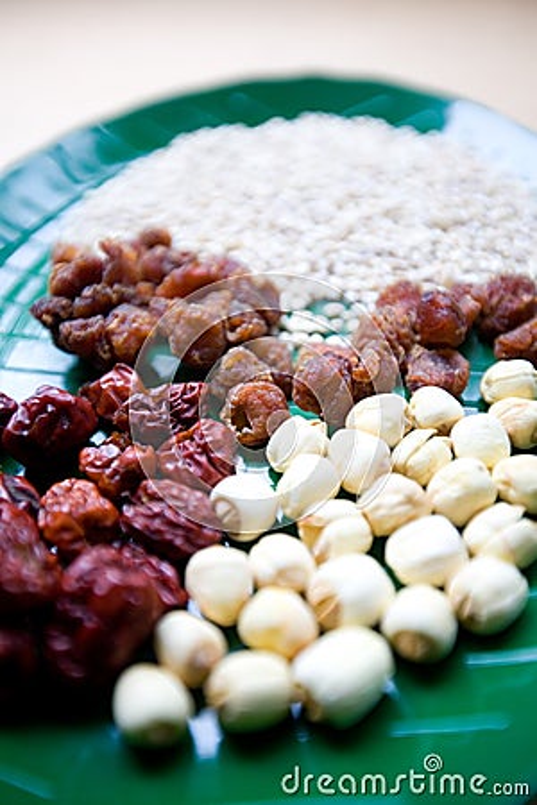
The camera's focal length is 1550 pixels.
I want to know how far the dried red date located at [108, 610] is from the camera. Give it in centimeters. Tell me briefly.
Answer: Its depth is about 20.8 cm.
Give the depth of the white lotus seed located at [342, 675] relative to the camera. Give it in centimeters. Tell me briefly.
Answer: Estimated at 20.6 cm.
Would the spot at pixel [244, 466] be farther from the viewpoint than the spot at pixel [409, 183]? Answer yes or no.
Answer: no
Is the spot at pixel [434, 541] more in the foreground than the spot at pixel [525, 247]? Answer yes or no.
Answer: yes
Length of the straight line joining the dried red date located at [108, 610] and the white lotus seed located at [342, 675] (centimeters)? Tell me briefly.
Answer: That's roughly 3.3 cm.
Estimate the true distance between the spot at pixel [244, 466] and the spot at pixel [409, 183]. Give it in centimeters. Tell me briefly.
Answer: approx 8.8 cm
